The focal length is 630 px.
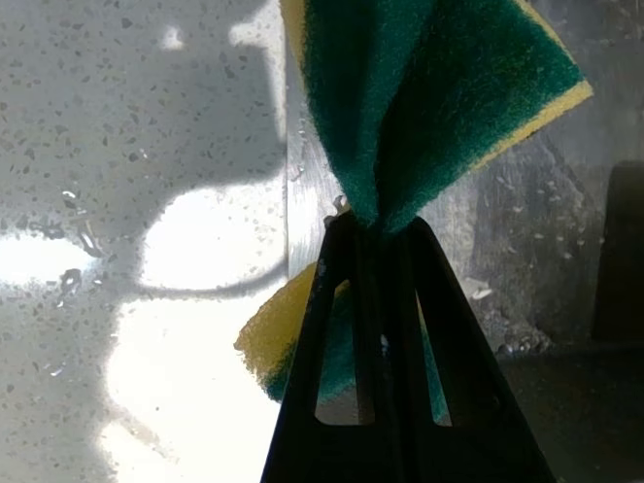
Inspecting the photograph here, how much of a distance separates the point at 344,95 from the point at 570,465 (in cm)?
39.6

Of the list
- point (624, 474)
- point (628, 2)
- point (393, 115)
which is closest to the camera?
point (393, 115)

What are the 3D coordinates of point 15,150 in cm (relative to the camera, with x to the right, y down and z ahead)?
(-13.1, -3.9, 27.0)

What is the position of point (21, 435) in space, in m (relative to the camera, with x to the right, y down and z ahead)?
(-0.140, 0.090, 0.290)

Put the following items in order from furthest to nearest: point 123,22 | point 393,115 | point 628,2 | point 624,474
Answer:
point 628,2 > point 624,474 > point 123,22 > point 393,115

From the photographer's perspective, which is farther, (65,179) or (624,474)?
(624,474)

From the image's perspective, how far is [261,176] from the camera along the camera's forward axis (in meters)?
0.30

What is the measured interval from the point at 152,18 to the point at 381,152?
0.634 feet

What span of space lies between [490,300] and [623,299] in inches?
5.72

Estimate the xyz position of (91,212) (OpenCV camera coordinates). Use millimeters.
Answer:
(-103, -13, 281)

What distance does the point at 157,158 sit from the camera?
28.5 centimetres

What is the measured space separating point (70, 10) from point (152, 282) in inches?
4.82

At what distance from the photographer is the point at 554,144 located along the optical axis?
568 mm

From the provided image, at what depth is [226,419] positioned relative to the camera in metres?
0.32

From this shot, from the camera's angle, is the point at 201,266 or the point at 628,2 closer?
the point at 201,266

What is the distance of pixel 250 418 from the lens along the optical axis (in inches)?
12.53

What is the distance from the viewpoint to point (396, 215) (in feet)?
0.39

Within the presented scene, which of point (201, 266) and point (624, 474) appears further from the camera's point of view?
point (624, 474)

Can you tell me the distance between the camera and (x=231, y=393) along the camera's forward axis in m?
0.31

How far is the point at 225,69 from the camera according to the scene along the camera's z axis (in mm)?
287

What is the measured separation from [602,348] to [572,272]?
8.9cm

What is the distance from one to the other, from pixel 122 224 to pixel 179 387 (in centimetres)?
8.4

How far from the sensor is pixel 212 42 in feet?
0.93
